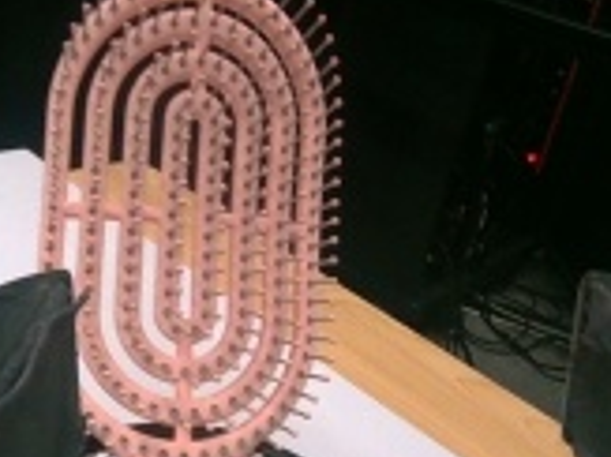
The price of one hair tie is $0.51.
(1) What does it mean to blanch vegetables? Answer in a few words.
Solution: Boil briefly, then chill quickly
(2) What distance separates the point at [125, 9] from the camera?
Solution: It's 19.8 cm away.
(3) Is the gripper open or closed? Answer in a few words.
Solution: It is open
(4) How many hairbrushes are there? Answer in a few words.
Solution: Just one
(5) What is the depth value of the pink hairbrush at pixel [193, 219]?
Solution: About 20.2 cm.
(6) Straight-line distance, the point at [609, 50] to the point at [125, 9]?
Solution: I'd say 89.7 cm.
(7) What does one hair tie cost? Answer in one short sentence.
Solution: One hair tie costs $0.51.
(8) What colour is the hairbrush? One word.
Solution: Pink
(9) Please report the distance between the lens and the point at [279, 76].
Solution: The depth is 20.7 cm.
